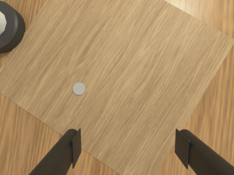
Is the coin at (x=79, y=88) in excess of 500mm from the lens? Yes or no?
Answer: no
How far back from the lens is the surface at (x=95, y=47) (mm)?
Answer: approx. 240mm
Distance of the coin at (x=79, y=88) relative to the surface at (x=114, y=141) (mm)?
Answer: approx. 109mm
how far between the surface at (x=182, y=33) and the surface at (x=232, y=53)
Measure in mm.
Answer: approx. 93mm
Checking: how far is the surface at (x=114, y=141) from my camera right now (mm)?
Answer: approx. 226mm
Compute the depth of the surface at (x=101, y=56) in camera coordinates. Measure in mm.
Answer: approx. 238mm
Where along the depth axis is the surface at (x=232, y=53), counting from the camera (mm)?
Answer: approx. 232mm
